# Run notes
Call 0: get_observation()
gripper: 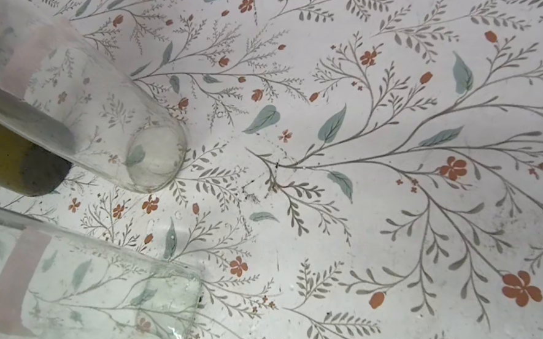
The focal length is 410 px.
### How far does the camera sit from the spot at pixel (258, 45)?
38.6cm.

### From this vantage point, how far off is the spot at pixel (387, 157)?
30.1cm.

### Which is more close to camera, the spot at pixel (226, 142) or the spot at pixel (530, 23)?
The spot at pixel (530, 23).

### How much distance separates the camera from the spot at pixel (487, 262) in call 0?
25.5cm.

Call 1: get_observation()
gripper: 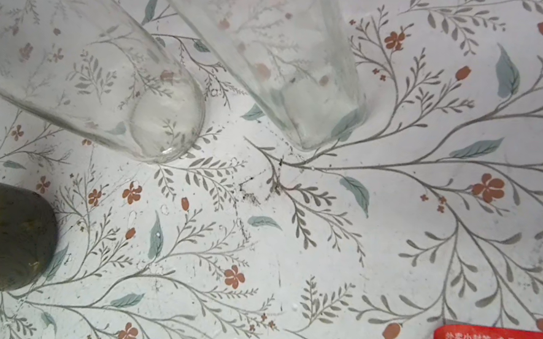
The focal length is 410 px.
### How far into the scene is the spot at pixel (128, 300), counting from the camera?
29.9cm.

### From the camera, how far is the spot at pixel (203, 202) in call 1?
29.9cm.

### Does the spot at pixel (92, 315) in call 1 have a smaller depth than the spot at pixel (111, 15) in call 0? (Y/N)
Y.

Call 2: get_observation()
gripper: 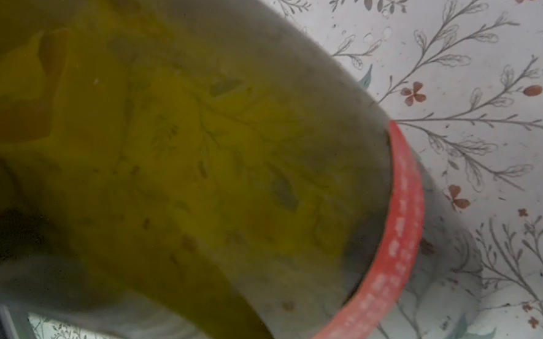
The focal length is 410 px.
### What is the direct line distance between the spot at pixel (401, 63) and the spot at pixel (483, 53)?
4.4cm.

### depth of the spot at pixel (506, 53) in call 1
25.6cm.

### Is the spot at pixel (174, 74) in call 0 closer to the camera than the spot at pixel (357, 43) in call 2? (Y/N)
N.

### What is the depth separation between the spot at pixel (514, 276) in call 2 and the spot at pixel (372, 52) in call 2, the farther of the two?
7.2cm.

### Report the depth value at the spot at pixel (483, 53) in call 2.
23.1cm.

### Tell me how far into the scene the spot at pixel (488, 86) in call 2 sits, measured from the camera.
22.5cm.

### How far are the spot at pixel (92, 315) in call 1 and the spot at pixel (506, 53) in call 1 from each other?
32.9cm.

